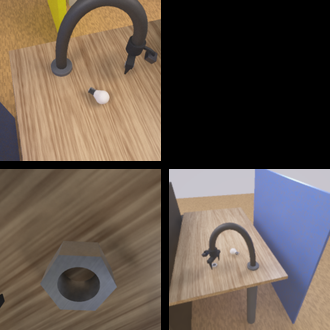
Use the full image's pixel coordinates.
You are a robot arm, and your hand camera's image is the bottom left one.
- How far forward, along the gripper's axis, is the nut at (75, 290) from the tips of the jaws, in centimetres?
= 0.9
